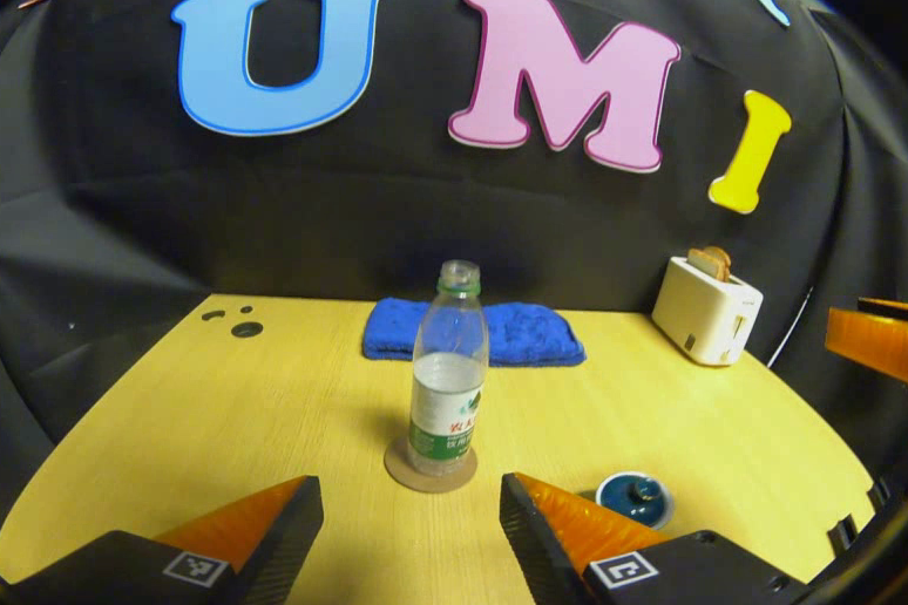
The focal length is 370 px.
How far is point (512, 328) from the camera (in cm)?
57.9
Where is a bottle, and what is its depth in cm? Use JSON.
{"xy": [453, 326], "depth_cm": 26.5}
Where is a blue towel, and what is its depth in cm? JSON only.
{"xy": [532, 338], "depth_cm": 55.7}
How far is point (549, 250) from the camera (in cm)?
59.1
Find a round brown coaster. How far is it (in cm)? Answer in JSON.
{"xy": [421, 482], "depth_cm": 32.9}
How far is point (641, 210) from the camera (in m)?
0.537
